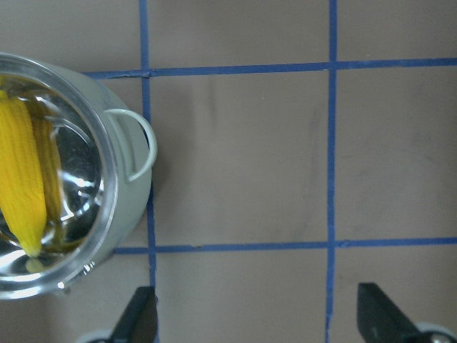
How far away from the fingertips is the corn at column 23, row 204? Give it in millimetres. No need to be exact. Don't use digits.
Answer:
three hundred eleven millimetres
How far away from the fingertips is the pot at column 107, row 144? Give it in millimetres. No need to be exact. Don't use digits.
Answer:
two hundred seven millimetres
